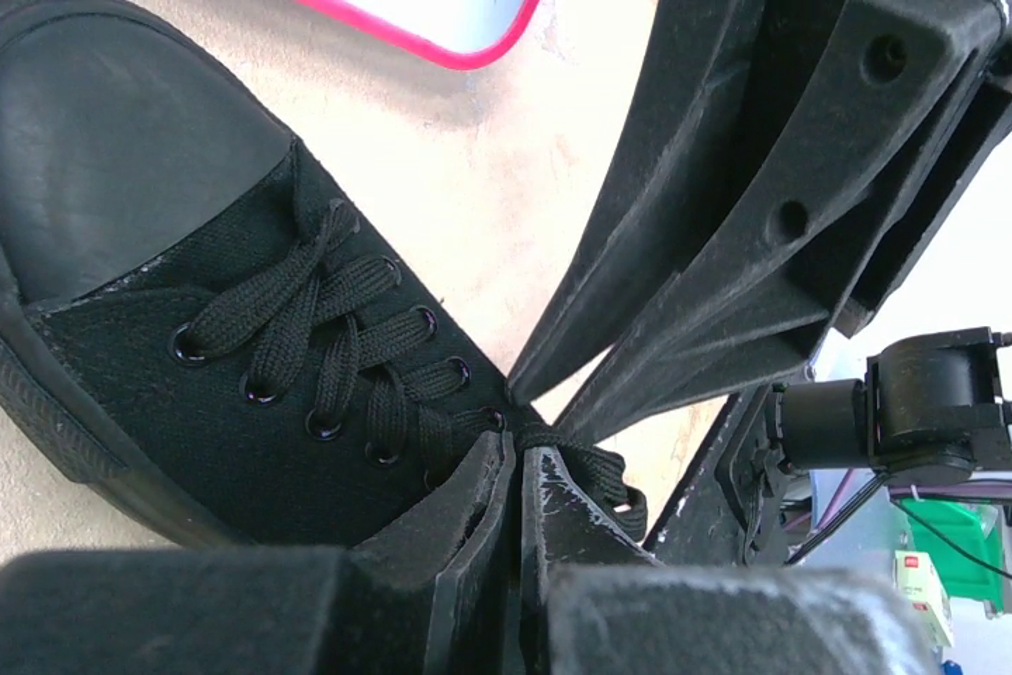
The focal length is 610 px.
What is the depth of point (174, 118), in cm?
12.4
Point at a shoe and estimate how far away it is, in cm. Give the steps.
Location: (208, 341)
Endpoints: (85, 482), (357, 209)
Size in pixels = √((357 − 85)² + (482 − 209)²) = 385 px
Physical size ≈ 8.2 cm
Depth = focal length × physical size / size in pixels = 610 × 8.2 / 385 = 13.0 cm
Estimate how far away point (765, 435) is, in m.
0.427
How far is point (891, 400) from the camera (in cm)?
37.3
